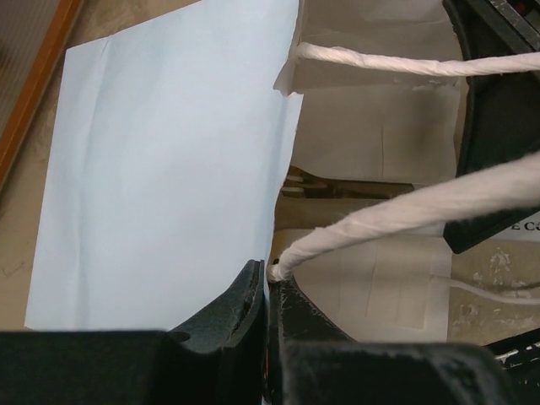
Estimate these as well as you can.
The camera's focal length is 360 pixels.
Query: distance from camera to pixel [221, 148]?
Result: 196 mm.
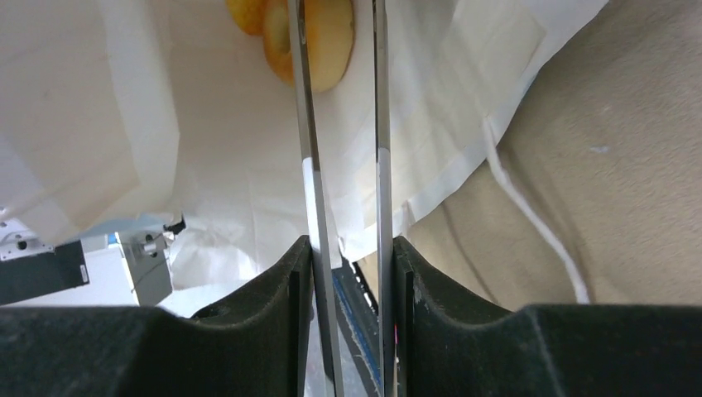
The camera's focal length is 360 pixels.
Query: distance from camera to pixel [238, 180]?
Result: 251 mm.
